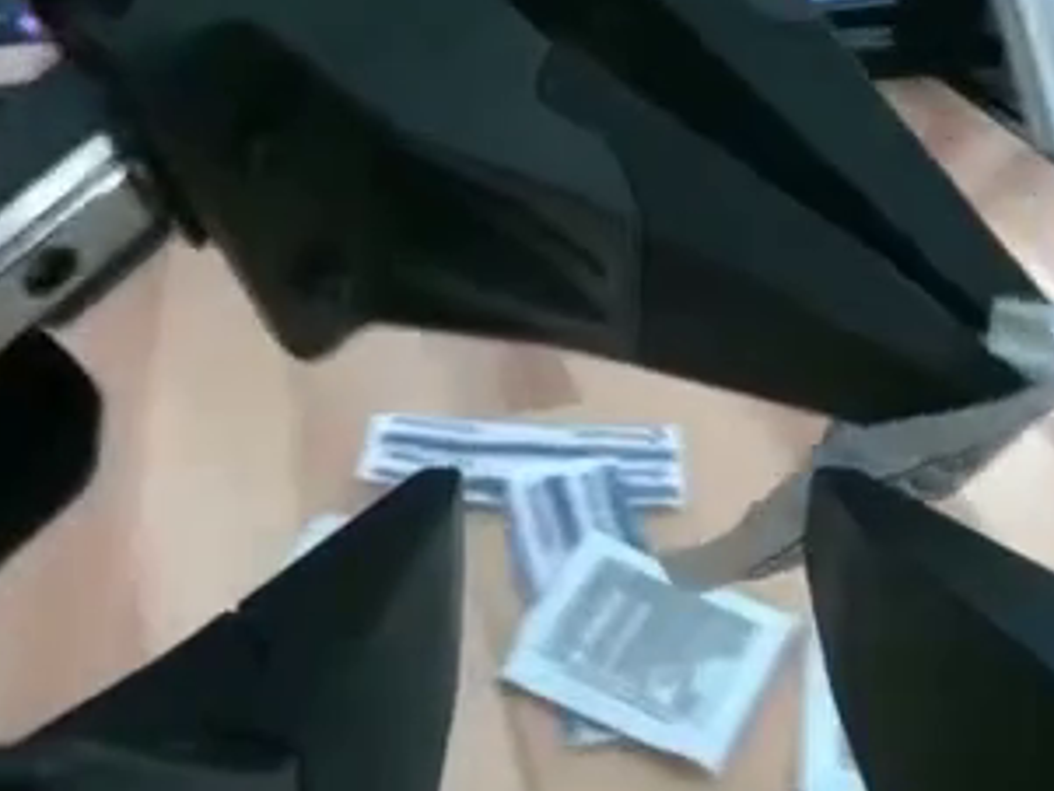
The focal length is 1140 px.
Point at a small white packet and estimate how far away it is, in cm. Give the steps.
Position in the image: (646, 652)
Endpoints: (538, 603), (757, 697)
Size in pixels = sqrt((757 - 538)**2 + (697 - 603)**2) = 238 px
Actual size ~ 5.7 cm
Depth = focal length * actual size / size in pixels = 1140 * 5.7 / 238 = 27.3 cm
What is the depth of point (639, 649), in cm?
27.0
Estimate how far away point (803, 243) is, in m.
0.108
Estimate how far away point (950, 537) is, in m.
0.088
